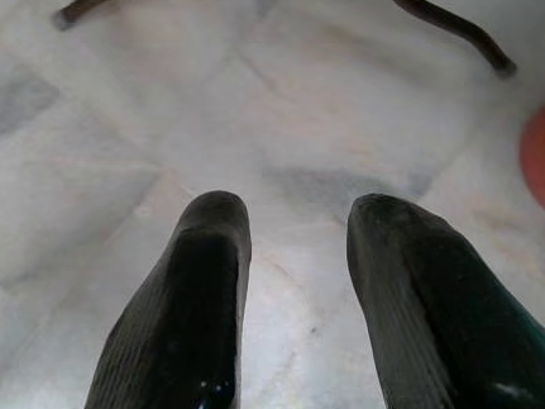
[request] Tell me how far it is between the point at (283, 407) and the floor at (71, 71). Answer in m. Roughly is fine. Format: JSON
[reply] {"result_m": 0.53}
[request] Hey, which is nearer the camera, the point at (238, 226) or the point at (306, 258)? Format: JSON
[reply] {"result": "point at (238, 226)"}
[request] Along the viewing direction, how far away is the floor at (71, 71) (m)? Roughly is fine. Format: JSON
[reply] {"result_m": 0.67}
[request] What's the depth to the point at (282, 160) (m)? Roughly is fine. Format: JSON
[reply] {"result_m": 0.69}
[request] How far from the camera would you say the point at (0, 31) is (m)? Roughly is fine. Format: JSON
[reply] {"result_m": 0.67}
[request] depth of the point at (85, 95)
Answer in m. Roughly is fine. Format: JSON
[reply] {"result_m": 0.67}
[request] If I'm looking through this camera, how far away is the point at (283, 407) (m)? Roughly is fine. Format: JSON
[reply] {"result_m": 0.65}
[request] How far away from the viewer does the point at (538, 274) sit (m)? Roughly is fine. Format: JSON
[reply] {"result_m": 0.73}
